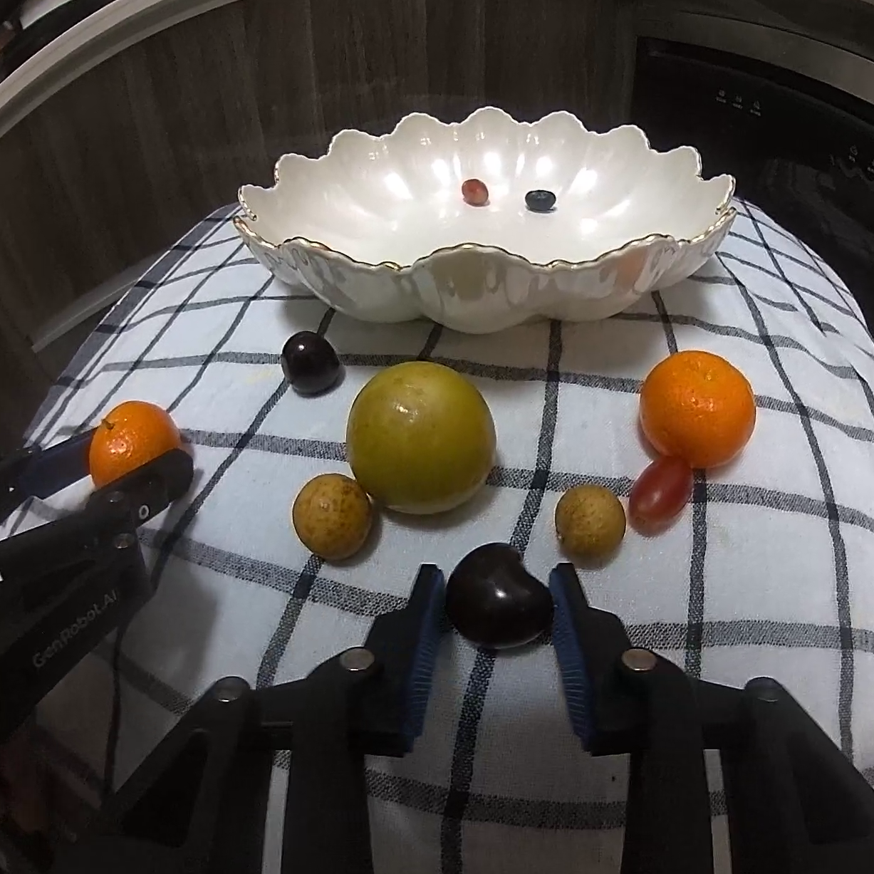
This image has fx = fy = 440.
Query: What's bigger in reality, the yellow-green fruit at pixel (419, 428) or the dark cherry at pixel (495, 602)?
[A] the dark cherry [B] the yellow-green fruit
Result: [B] the yellow-green fruit
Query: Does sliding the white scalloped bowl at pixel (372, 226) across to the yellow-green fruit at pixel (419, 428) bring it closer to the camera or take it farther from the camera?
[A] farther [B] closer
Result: [B] closer
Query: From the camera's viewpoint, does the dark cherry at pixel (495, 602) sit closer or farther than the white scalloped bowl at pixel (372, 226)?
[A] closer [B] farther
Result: [A] closer
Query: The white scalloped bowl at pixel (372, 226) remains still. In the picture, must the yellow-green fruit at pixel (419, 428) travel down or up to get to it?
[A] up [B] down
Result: [A] up
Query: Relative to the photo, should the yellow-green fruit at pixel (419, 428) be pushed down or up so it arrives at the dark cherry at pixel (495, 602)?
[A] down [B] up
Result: [A] down
